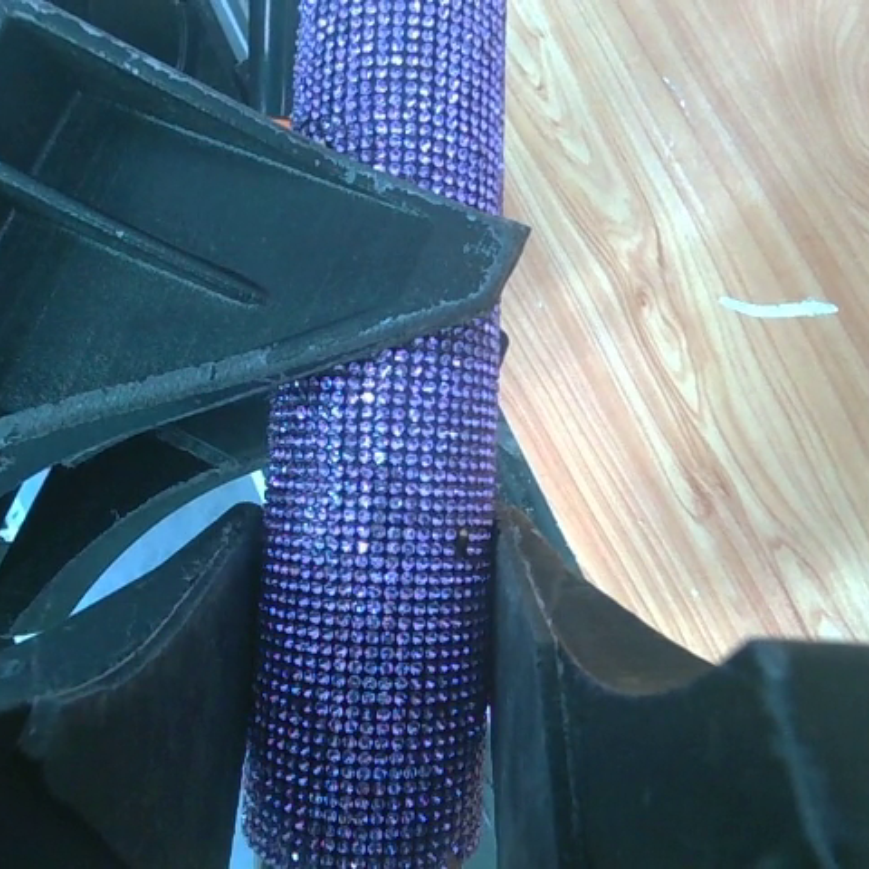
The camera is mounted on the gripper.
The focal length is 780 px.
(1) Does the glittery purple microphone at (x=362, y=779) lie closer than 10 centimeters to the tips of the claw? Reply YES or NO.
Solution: YES
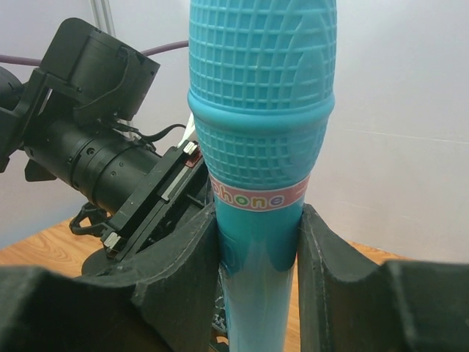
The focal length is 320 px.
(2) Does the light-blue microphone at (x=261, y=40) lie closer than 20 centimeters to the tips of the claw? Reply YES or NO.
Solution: YES
